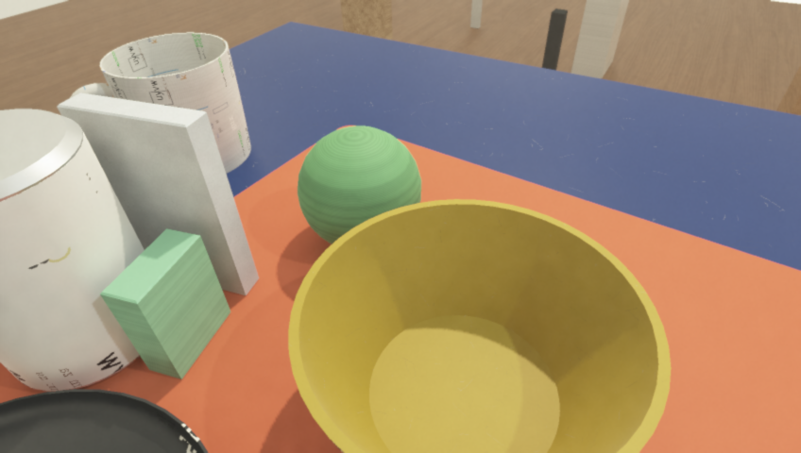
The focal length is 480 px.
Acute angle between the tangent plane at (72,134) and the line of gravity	45 deg
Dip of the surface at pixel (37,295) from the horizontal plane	90 deg
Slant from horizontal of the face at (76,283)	90 deg
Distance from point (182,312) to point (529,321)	16.3 cm
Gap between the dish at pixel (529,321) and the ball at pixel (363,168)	2.2 cm
